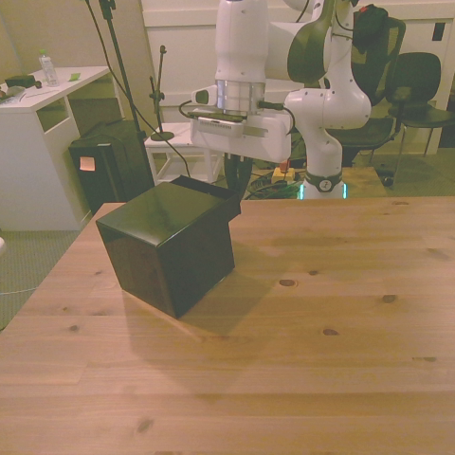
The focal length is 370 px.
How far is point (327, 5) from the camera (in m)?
0.666
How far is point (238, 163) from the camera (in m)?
0.680
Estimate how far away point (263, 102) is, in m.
0.624
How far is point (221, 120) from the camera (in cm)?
66.3
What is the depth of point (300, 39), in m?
0.614
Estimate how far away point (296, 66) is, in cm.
63.3
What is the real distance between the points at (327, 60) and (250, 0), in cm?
15.8
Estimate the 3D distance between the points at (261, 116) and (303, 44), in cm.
13.6
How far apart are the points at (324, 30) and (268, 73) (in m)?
0.117
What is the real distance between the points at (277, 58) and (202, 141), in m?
0.199
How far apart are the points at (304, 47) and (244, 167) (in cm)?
22.3
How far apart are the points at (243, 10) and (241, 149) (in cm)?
21.2
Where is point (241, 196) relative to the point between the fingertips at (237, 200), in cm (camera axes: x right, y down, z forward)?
0.8, -0.6, -1.2
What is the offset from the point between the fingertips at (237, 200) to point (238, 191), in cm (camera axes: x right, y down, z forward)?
0.4, -1.6, -2.2
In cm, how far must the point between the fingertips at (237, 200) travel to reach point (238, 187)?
3.4
